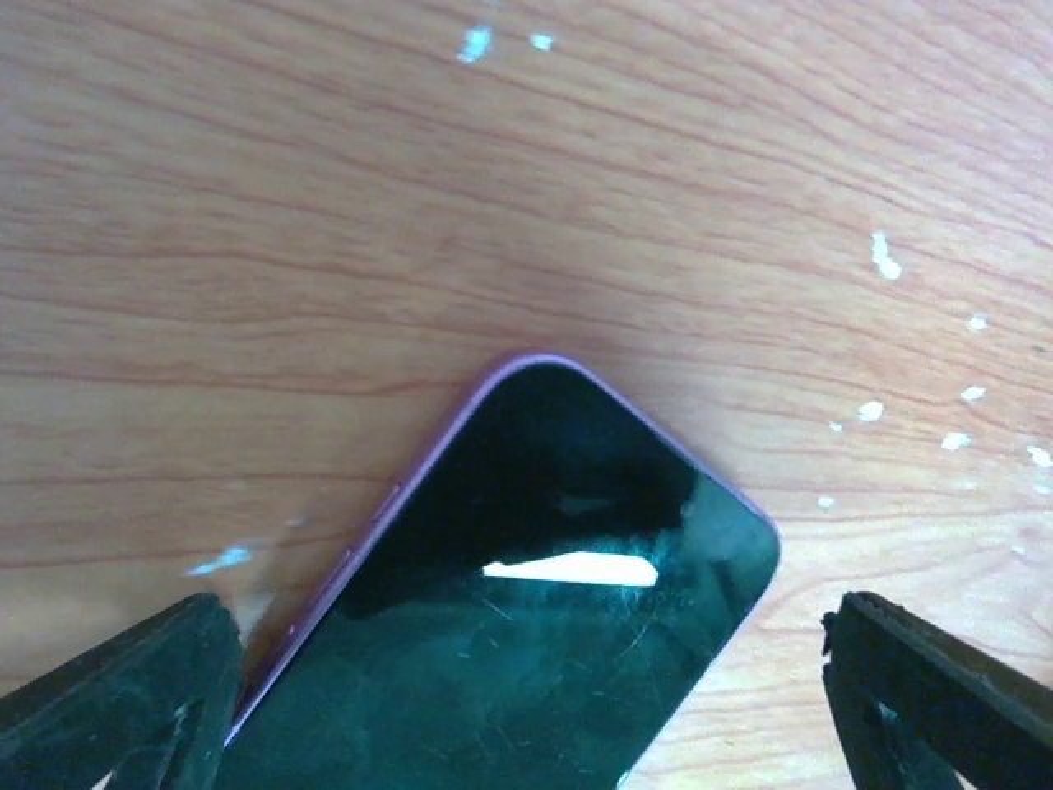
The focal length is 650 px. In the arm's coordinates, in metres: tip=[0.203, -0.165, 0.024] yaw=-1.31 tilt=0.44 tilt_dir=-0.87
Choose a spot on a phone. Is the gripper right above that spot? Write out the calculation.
Phone: at (538, 593)
Spot straight below the gripper: (500, 591)
Gap right in the image: about 0.007 m
Gap up in the image: about -0.002 m
Image right, in the arm's axes = (cos(yaw), sin(yaw)) = (cos(-1.31), sin(-1.31)) = (0.258, -0.966)
Image up, in the arm's axes = (-sin(yaw), cos(yaw)) = (0.966, 0.258)
Move = gap right * image right + gap up * image up = 0.007 * (0.258, -0.966) + (-0.002) * (0.966, 0.258) = (0.000, -0.007) m
Goal = tip + move = (0.203, -0.165) + (0.000, -0.007) = (0.203, -0.172) m
Distance to move = sqrt(0.000^2 + (-0.007)^2) = 0.007 m
Lined up (within 0.02 m)? 0.007 < 0.02, so yes
